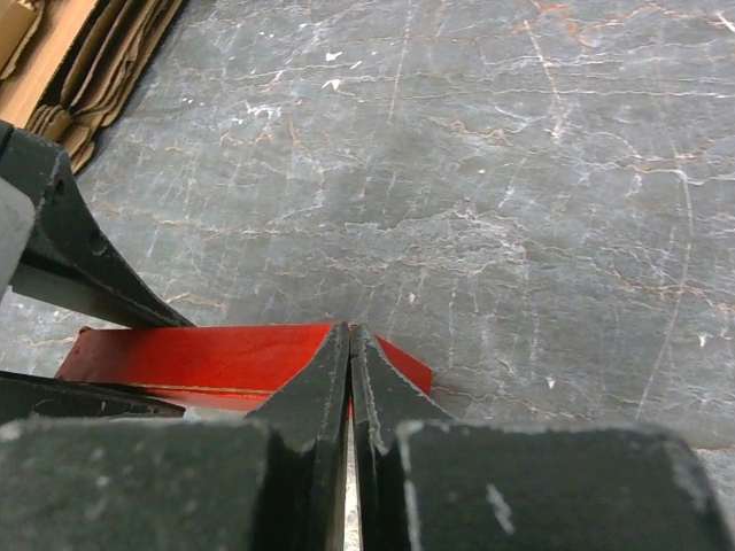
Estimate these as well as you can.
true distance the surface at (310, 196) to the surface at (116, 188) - 0.17 m
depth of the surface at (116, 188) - 0.36 m
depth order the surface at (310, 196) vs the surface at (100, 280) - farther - the surface at (310, 196)
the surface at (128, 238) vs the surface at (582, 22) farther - the surface at (128, 238)
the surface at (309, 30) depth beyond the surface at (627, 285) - 0.14 m
